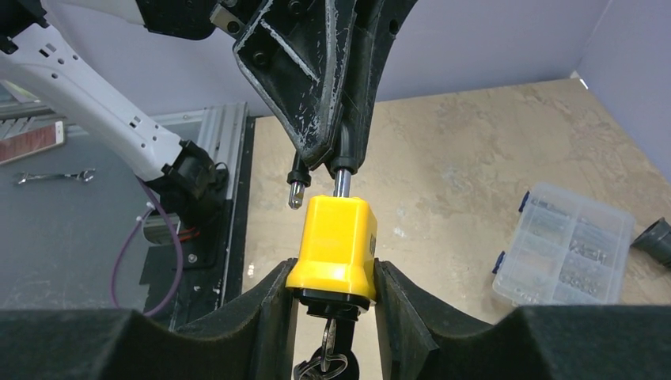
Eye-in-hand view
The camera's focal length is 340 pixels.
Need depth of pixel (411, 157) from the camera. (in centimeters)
64.3 centimeters, roughly.
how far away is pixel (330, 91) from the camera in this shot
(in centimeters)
The camera is 14.2 centimeters from pixel (330, 91).
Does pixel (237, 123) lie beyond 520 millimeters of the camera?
yes
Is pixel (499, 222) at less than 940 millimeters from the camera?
yes
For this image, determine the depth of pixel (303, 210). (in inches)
Estimated at 23.3 inches.
